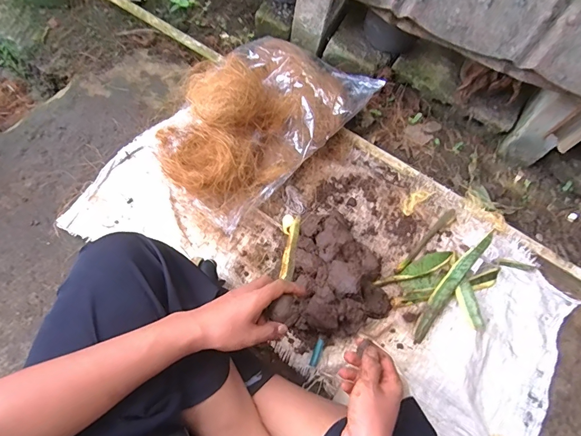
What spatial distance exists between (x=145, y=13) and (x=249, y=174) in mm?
512

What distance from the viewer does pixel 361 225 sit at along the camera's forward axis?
2.630 ft

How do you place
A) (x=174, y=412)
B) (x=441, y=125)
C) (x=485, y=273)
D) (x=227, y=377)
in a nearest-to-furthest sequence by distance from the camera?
1. (x=174, y=412)
2. (x=227, y=377)
3. (x=485, y=273)
4. (x=441, y=125)

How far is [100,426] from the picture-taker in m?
0.391

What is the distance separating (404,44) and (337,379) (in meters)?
0.750

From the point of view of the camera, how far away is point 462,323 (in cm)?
74.0

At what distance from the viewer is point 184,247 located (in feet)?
2.364

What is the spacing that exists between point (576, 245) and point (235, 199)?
70.8cm

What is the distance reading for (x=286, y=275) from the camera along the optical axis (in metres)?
0.538

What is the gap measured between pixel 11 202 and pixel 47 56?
40.8 centimetres

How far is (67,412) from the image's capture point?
0.345 meters

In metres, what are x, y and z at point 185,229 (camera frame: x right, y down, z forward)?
(-0.211, 0.024, 0.736)

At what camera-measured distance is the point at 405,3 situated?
0.622 m

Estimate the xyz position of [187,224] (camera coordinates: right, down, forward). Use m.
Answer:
(-0.207, 0.013, 0.742)

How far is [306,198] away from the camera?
0.800 meters

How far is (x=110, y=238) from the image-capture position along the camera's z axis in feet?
1.577

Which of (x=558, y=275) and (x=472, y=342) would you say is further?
(x=558, y=275)

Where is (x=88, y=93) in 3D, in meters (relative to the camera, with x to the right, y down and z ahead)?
(-0.471, -0.288, 0.839)

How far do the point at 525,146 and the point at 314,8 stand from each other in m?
0.535

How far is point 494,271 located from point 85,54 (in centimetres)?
104.3

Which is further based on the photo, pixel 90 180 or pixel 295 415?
pixel 90 180

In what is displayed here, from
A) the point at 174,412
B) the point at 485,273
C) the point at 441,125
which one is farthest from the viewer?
the point at 441,125
